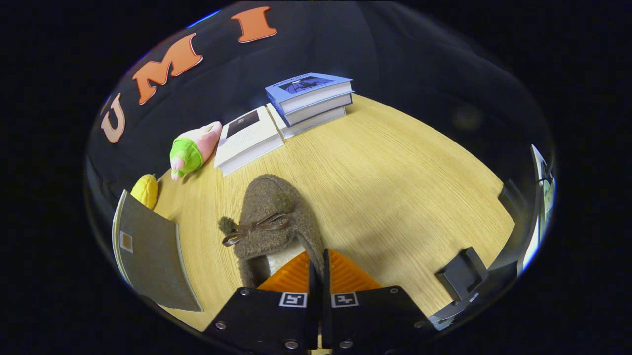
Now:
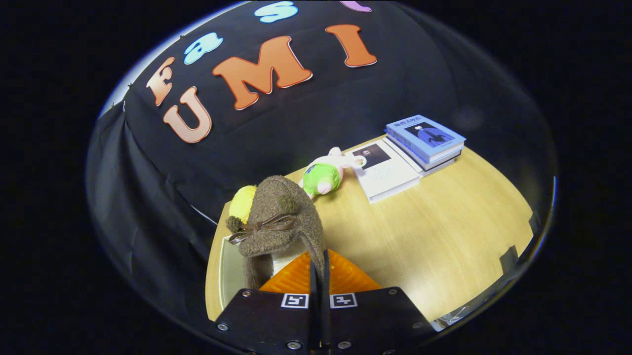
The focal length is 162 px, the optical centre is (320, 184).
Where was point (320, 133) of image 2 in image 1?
[209, 111]
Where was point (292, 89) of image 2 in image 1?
[183, 76]
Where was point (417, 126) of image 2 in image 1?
[296, 81]
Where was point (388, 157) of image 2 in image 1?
[257, 119]
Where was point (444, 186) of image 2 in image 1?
[317, 142]
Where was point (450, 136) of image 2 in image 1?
[329, 80]
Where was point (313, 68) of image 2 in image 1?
[204, 52]
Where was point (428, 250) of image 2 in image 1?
hidden
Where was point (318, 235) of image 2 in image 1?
moved
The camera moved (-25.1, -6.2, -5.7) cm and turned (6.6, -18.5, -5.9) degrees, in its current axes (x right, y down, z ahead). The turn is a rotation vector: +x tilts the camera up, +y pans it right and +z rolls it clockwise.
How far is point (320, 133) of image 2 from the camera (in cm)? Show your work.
Same point in image 1: (209, 111)
Lens distortion: too large to triangulate
Depth ~ 72.3 cm
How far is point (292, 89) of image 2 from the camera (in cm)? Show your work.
Same point in image 1: (183, 76)
Lens distortion: too large to triangulate
Depth ~ 56.4 cm
